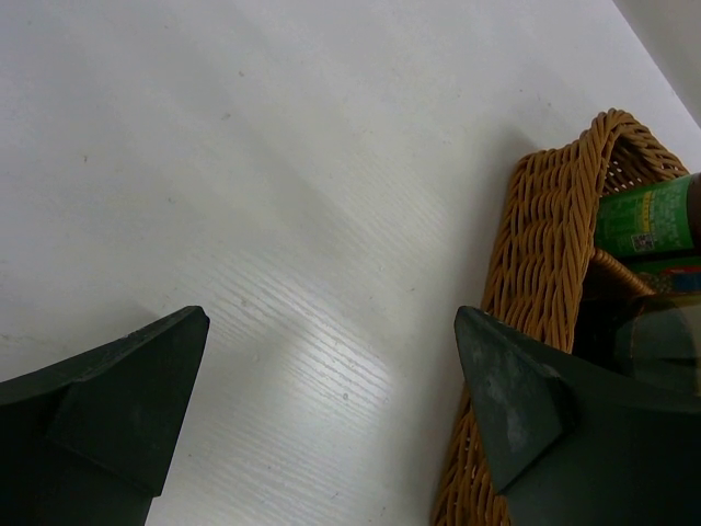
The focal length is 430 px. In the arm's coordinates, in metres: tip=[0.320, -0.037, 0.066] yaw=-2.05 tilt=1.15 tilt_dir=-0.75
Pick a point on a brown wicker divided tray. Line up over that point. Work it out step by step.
Brown wicker divided tray: pixel (546, 260)
Spot straight below the gripper: (272, 325)
Error right in the picture ≈ 0.136 m
Error up in the picture ≈ 0.036 m
Picture right, in the arm's axes = (cos(yaw), sin(yaw)) = (cos(-2.05), sin(-2.05)) = (-0.461, -0.887)
Picture up, in the arm's axes = (-sin(yaw), cos(yaw)) = (0.887, -0.461)
Move = error right × picture right + error up × picture up = 0.136 × (-0.461, -0.887) + 0.036 × (0.887, -0.461) = (-0.031, -0.137) m
Target = tip + move = (0.320, -0.037) + (-0.031, -0.137) = (0.289, -0.174) m
Length of the move = √((-0.031)² + (-0.137)²) = 0.140 m
Lined up before moving (within 0.02 m)? 0.140 ≥ 0.02, so no
